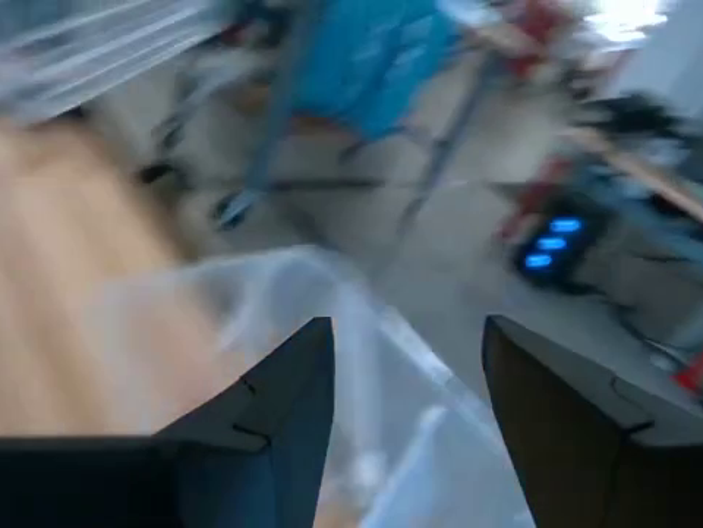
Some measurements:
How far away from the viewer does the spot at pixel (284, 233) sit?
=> Measured from the camera, the spot at pixel (284, 233) is 6.5 feet away.
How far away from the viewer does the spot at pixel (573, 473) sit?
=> Measured from the camera, the spot at pixel (573, 473) is 0.2 feet away.
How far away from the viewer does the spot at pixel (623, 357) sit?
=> Measured from the camera, the spot at pixel (623, 357) is 7.7 feet away.
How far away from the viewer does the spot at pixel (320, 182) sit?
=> Measured from the camera, the spot at pixel (320, 182) is 8.2 feet away.
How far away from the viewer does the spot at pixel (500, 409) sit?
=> Measured from the camera, the spot at pixel (500, 409) is 0.3 feet away.
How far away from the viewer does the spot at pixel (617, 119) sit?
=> Measured from the camera, the spot at pixel (617, 119) is 9.0 feet away.
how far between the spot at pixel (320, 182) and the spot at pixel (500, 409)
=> In the real scene, the spot at pixel (320, 182) and the spot at pixel (500, 409) are separated by 8.0 feet, point to point.
